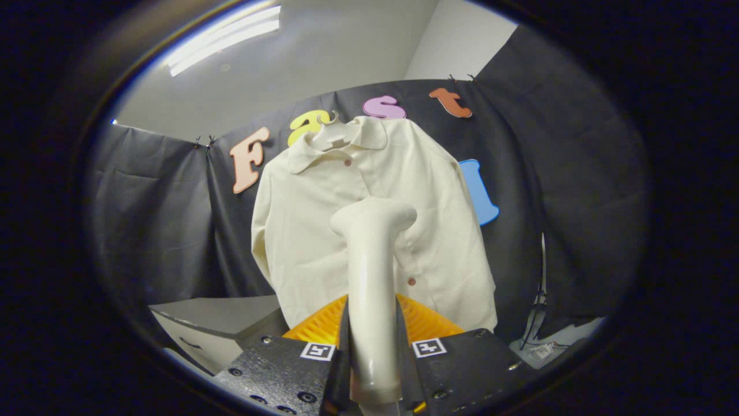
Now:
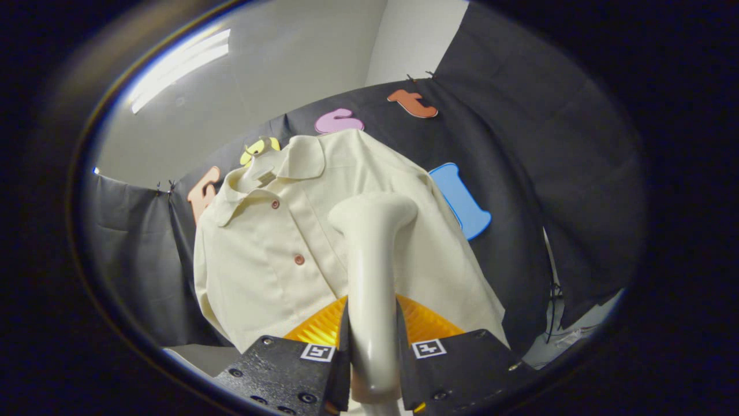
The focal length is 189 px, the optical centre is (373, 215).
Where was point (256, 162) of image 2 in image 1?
[325, 130]
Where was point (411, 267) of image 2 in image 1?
[437, 218]
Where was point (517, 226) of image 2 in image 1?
[519, 223]
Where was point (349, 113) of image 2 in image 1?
[394, 101]
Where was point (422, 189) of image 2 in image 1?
[453, 174]
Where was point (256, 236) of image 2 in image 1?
[328, 183]
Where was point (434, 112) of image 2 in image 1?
[468, 113]
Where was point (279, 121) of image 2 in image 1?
[329, 97]
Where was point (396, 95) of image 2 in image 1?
[438, 92]
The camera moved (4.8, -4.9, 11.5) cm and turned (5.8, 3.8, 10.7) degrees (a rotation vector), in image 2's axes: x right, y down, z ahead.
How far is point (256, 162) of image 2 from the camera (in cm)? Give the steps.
Match in image 1: (325, 130)
Lens distortion: too large to triangulate
Estimated depth ≈ 30.0 cm
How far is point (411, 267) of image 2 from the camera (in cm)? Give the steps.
Match in image 1: (437, 218)
Lens distortion: too large to triangulate
Estimated depth ≈ 21.1 cm
